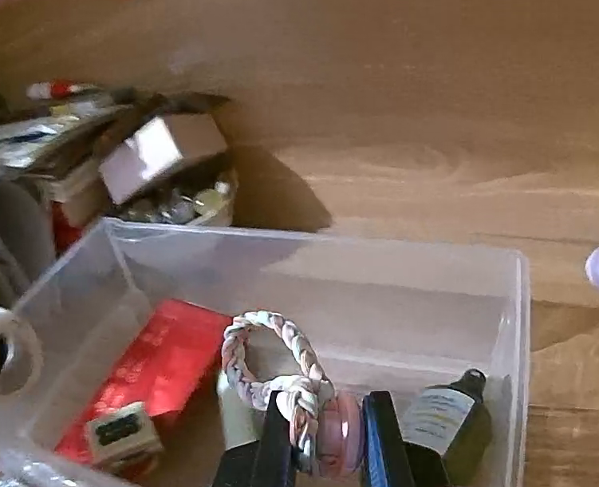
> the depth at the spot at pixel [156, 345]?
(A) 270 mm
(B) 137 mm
A
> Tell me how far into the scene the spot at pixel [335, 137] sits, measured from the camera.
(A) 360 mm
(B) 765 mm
A
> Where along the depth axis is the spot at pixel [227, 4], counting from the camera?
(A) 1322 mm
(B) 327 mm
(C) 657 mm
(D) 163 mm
B
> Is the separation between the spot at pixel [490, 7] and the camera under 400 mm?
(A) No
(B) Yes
B
